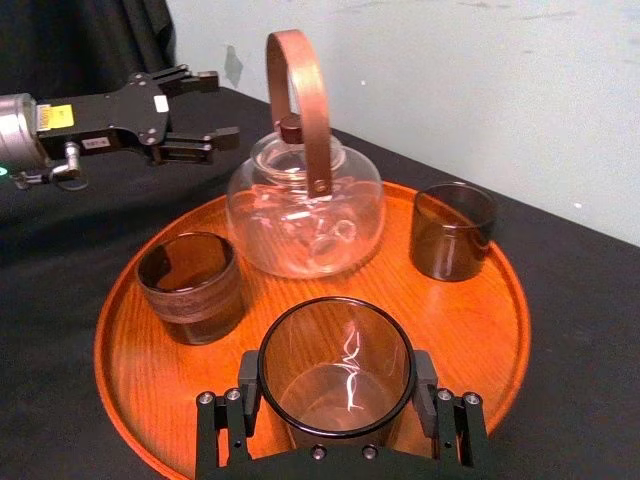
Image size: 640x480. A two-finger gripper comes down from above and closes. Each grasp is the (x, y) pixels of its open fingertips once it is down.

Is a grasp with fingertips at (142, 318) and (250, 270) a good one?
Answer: Yes

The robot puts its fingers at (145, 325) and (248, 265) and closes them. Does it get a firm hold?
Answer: Yes

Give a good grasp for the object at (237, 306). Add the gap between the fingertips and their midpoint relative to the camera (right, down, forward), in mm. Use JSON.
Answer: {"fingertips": [[136, 310], [251, 267]], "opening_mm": 90, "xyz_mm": [-97, 32, 303]}

